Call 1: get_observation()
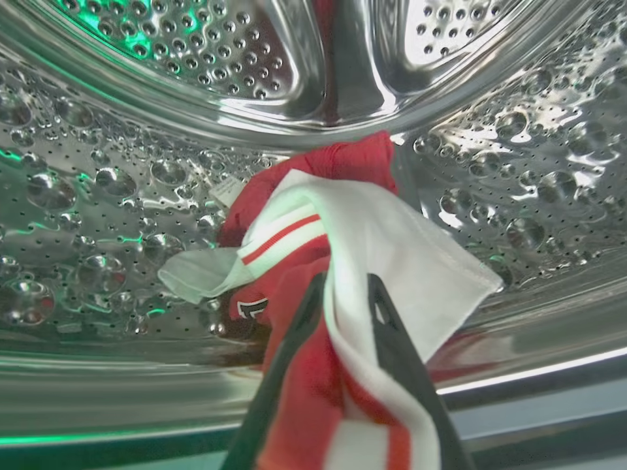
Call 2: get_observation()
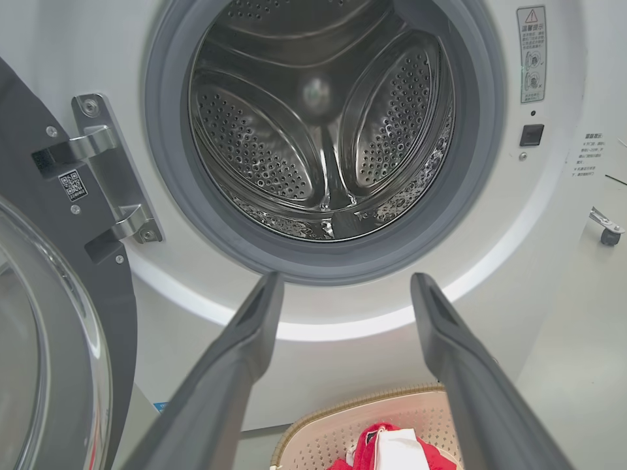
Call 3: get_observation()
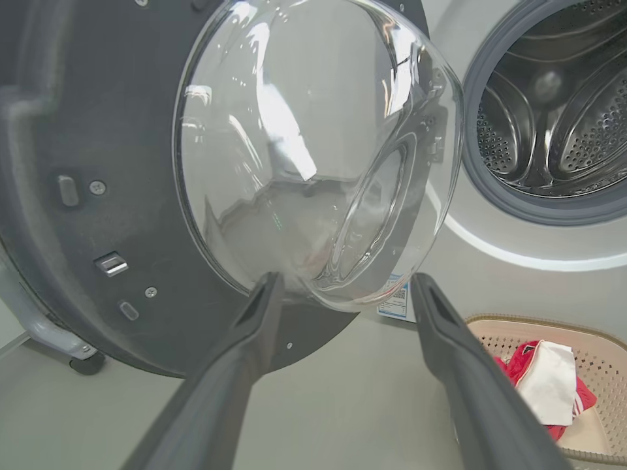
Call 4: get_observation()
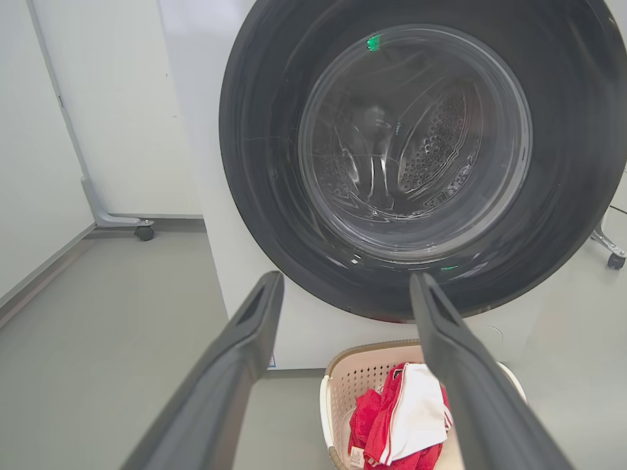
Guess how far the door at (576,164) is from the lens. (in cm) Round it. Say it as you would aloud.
Thirty-three centimetres.
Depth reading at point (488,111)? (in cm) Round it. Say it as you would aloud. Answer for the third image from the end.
Twenty-seven centimetres.
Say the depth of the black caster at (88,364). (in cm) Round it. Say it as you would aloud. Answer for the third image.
Sixty-nine centimetres.
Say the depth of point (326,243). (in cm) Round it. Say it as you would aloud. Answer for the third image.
Twenty-four centimetres.
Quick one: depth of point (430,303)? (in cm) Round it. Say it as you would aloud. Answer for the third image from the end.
Eight centimetres.
